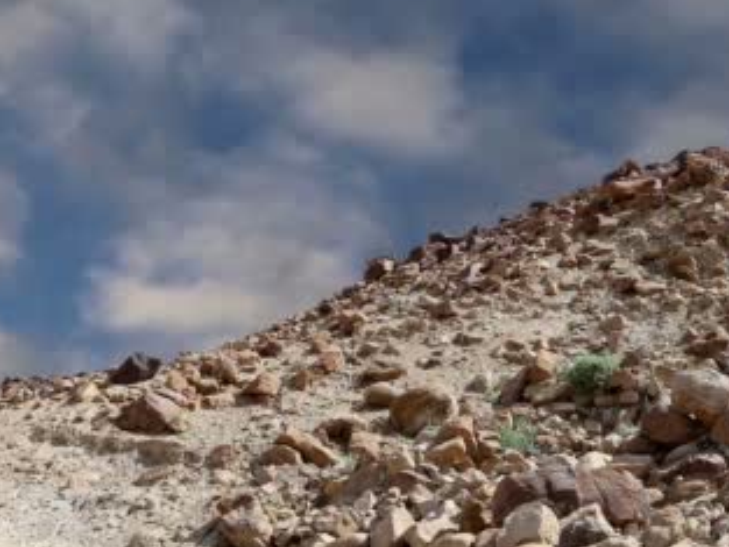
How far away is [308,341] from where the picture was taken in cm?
1274

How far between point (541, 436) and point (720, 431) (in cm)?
169

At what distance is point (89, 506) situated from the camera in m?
9.01

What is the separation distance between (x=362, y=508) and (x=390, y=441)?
1739mm

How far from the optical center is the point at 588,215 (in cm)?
1493

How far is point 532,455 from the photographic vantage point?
29.1 ft

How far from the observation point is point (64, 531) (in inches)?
338

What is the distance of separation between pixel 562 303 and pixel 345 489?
477 cm

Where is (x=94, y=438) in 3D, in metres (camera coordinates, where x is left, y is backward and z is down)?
(2.15, -10.20, 1.32)

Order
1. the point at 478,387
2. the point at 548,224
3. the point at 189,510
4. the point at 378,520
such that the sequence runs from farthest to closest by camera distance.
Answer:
the point at 548,224, the point at 478,387, the point at 189,510, the point at 378,520

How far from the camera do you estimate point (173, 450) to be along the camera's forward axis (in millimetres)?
9767

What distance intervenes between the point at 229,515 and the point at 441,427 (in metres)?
1.92

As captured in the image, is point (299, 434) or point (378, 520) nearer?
point (378, 520)

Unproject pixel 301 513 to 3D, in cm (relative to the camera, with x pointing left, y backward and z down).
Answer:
(41, -832, 157)

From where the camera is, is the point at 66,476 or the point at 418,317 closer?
the point at 66,476

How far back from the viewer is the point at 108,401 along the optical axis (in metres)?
11.2

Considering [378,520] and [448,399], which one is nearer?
[378,520]

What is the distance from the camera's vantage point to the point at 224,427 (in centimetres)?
1024

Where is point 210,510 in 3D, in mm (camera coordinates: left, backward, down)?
(1029, -8540, 1594)

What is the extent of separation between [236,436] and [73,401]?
6.91ft

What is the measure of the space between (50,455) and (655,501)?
5.08 metres

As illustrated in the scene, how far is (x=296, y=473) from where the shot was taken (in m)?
9.08

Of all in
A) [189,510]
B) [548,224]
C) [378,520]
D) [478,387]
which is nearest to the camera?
[378,520]
